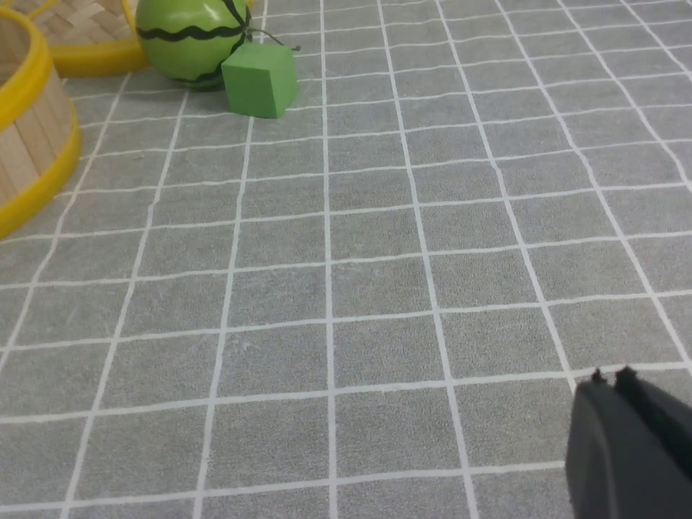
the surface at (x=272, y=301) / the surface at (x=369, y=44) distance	0.277 metres
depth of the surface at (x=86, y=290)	0.324 metres
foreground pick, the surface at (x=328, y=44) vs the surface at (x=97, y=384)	The surface at (x=97, y=384)
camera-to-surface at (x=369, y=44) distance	0.508 metres
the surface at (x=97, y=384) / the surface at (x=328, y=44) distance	0.334 metres
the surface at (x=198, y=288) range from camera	0.320 metres
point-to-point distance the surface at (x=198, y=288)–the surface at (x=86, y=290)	0.056 metres
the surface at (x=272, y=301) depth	0.309 metres
